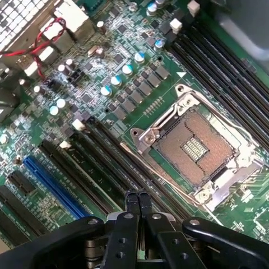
Not the pixel distance, the real one: how far is the point at 159,185 from the open CPU socket located at 197,143 in inches? Number only.
=> 2.0
What's the depth of the point at 185,241 in this frame in inches? Number only.
=> 3.4
How far apart, point to point, are the point at 259,138 and the point at 18,92 in inches? Number only.
=> 8.7
